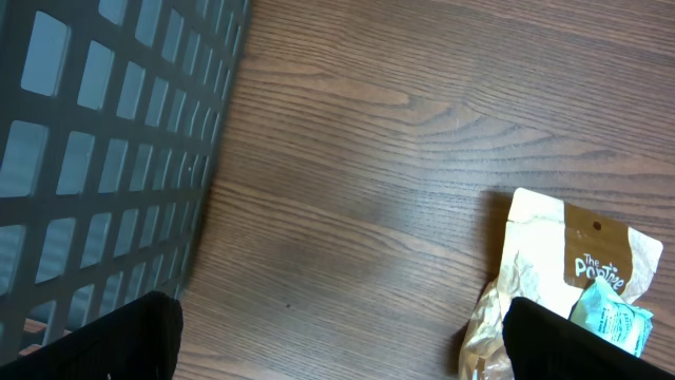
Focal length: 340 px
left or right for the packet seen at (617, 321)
Right.

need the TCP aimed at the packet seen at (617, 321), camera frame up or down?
Down.

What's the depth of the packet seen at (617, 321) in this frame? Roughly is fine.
Approximately 237 millimeters.

